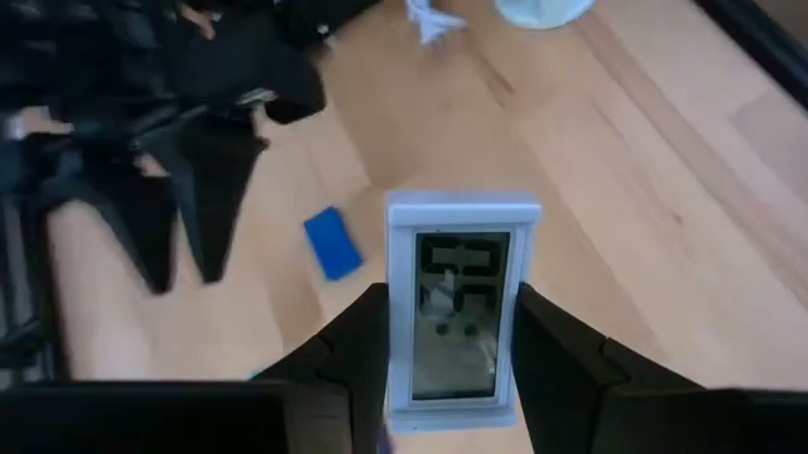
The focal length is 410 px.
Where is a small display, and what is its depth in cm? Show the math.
Position in the image: (461, 259)
Edges: (416, 314), (501, 316)
Size in pixels = sqrt((501 - 416)**2 + (316 - 314)**2) = 85 px
Actual size ~ 2.1 cm
Depth = focal length * actual size / size in pixels = 410 * 2.1 / 85 = 10.1 cm
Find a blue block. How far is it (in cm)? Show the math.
Position in the image: (335, 250)
Edges: (317, 214), (347, 274)
Size in pixels = sqrt((347 - 317)**2 + (274 - 214)**2) = 67 px
Actual size ~ 6.2 cm
Depth = focal length * actual size / size in pixels = 410 * 6.2 / 67 = 37.9 cm
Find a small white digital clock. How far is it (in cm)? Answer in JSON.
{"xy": [458, 232], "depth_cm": 9.3}
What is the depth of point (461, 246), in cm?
9.4
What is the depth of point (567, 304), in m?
0.322
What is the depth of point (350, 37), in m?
0.440
